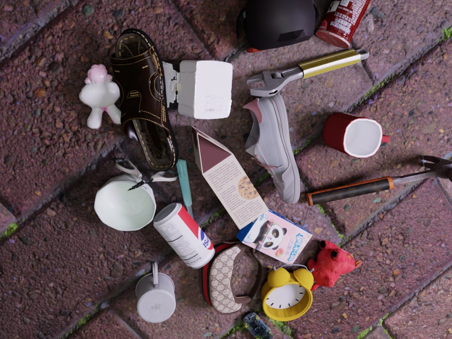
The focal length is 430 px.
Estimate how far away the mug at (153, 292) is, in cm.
90.9
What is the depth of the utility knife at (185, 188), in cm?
89.6
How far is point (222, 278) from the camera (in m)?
0.92
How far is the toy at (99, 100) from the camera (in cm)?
80.7
